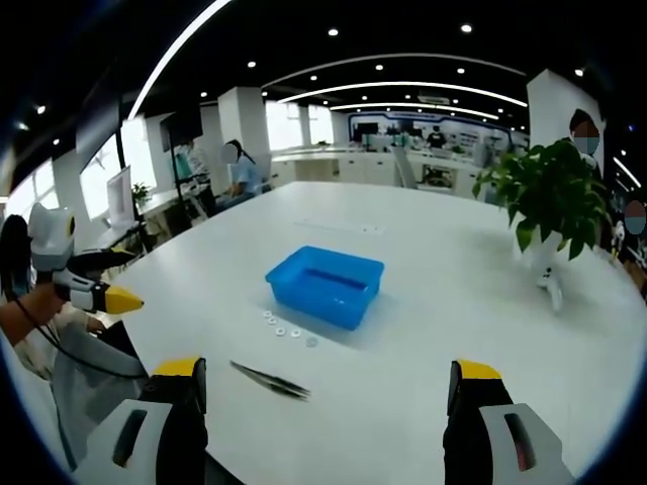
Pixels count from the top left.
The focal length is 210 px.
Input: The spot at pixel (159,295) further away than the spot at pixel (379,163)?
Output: No.
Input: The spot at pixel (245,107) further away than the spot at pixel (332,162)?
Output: No.
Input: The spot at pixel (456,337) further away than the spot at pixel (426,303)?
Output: No.
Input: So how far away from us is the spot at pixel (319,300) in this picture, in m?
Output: Around 0.302 metres.
